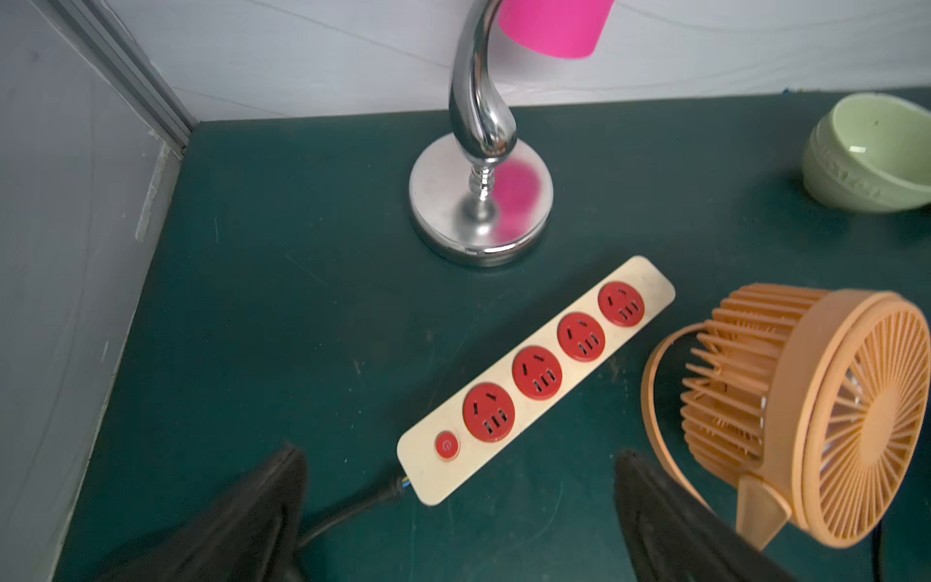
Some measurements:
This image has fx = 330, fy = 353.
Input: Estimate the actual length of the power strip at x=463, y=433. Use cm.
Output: Probably 24 centimeters.
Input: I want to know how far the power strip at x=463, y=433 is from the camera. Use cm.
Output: Looks like 22 centimeters.
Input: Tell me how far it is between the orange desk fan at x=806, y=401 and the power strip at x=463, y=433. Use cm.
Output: Estimated: 18 centimeters.
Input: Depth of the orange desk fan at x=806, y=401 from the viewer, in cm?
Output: I'd estimate 15 centimeters.
